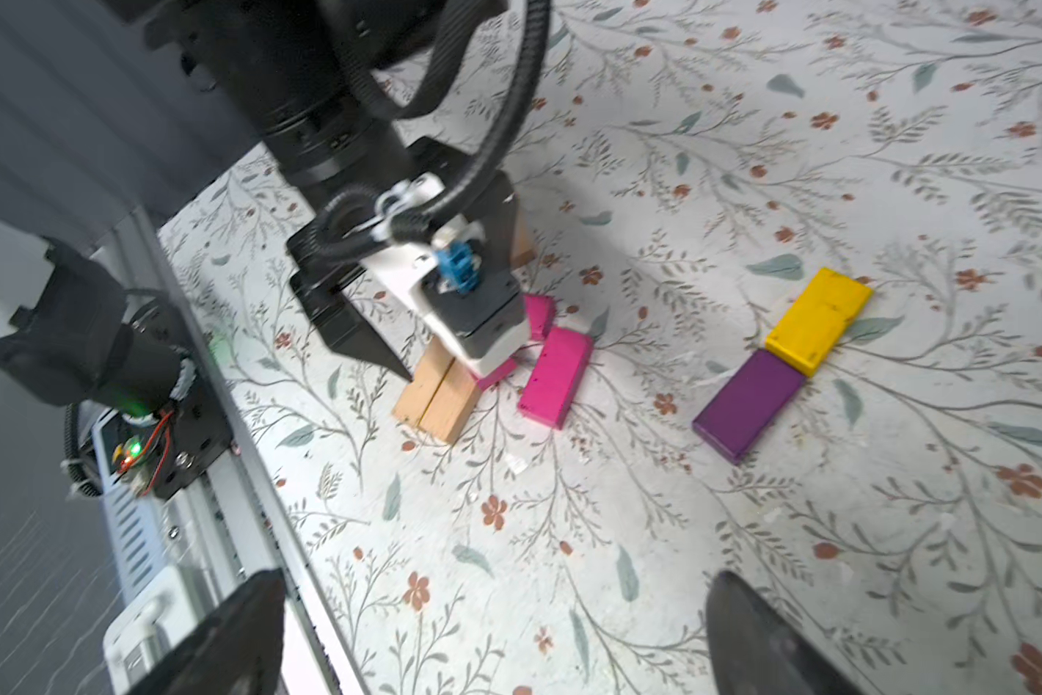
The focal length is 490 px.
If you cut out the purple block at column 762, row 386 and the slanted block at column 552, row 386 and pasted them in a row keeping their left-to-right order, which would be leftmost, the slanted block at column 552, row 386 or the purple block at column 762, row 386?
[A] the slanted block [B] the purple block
[A]
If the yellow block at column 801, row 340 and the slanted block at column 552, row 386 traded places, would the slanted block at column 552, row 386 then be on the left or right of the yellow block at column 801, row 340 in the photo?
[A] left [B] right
[B]
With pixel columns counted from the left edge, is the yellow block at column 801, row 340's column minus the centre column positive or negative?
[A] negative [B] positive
[B]
